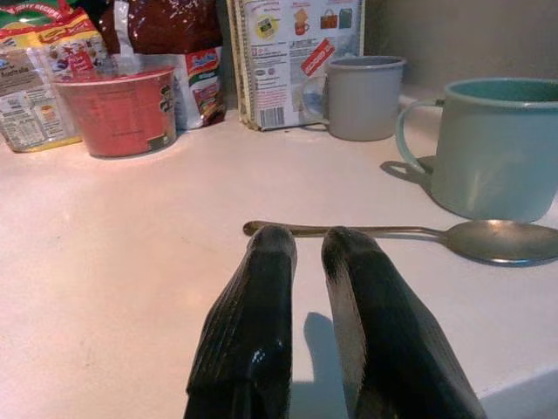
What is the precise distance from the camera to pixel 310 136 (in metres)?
0.424

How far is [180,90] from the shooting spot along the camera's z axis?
0.453 meters

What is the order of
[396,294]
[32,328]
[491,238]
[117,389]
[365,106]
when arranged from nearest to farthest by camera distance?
[396,294]
[117,389]
[32,328]
[491,238]
[365,106]

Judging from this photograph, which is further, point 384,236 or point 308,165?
point 308,165

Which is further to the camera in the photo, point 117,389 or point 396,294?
point 117,389

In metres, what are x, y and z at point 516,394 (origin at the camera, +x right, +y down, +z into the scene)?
(0.096, 0.076, 0.145)

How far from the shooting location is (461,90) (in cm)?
25.8

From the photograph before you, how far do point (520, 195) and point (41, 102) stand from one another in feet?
1.624

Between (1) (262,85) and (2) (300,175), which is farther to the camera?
(1) (262,85)

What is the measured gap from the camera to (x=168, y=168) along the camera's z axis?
0.364m

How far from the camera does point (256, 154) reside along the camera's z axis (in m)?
0.386

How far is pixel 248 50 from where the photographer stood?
40.4 centimetres

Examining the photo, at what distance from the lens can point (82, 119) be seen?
0.378 metres

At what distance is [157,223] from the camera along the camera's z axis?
0.884 ft

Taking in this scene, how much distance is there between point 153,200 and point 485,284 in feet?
0.826

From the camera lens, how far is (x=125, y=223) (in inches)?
10.68

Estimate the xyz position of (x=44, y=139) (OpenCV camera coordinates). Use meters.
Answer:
(-0.296, -0.087, 0.437)

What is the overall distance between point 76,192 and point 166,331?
217 millimetres

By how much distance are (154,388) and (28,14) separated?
52.4cm

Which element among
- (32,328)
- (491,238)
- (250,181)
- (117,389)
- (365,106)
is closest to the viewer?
(117,389)

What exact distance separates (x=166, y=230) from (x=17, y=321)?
0.102 metres

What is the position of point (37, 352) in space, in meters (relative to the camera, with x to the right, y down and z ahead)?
(-0.117, 0.068, 0.168)

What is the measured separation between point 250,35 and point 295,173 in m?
0.175
